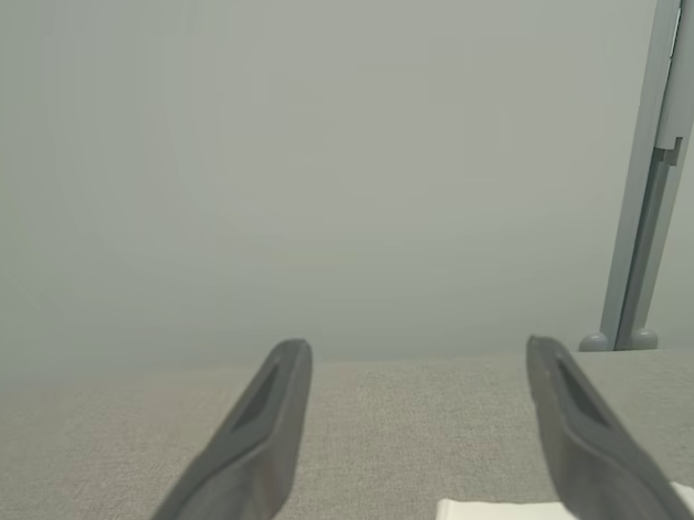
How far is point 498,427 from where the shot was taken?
0.314m

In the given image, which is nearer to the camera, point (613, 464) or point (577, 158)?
point (613, 464)

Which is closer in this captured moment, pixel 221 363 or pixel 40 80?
pixel 40 80

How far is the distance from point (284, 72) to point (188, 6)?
10.8cm

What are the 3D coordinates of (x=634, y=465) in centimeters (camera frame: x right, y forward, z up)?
(4.0, 6.8, -2.9)

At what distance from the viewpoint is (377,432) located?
1.052ft

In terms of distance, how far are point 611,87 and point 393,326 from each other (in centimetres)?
38.8

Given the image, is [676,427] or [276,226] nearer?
[676,427]

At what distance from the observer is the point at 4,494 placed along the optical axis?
0.303 m

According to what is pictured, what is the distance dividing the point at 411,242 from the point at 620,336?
33.5cm

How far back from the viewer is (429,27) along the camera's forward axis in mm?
593

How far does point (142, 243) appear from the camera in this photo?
66.3 cm

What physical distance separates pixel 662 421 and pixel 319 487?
0.216m

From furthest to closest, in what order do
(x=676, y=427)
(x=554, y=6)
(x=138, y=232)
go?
(x=138, y=232) > (x=554, y=6) > (x=676, y=427)

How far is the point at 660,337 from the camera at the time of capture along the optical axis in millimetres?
709

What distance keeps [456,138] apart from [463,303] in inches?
8.12

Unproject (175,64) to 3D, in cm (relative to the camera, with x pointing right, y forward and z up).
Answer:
(-17.3, 60.6, 19.9)

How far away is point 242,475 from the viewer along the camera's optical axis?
0.073 metres

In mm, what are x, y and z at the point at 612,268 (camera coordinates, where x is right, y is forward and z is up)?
(351, 674, -10)

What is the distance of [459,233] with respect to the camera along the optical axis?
661mm

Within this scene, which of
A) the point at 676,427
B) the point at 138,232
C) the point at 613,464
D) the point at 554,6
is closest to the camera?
the point at 613,464

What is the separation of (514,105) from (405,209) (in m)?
0.172

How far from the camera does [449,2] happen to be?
585 millimetres
